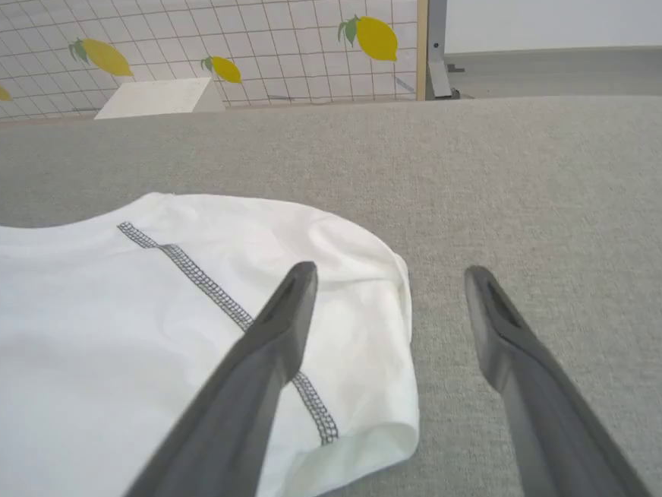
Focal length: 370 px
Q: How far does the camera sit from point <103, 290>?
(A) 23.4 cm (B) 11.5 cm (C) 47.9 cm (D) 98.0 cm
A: A
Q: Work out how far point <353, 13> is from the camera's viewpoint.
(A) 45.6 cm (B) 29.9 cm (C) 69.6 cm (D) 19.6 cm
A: C
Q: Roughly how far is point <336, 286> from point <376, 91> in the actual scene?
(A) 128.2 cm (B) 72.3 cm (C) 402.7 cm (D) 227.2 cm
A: B
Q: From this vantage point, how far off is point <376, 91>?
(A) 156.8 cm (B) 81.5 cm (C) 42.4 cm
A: B
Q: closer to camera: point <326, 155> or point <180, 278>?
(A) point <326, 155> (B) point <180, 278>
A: B
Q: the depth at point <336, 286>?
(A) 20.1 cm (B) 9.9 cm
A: A
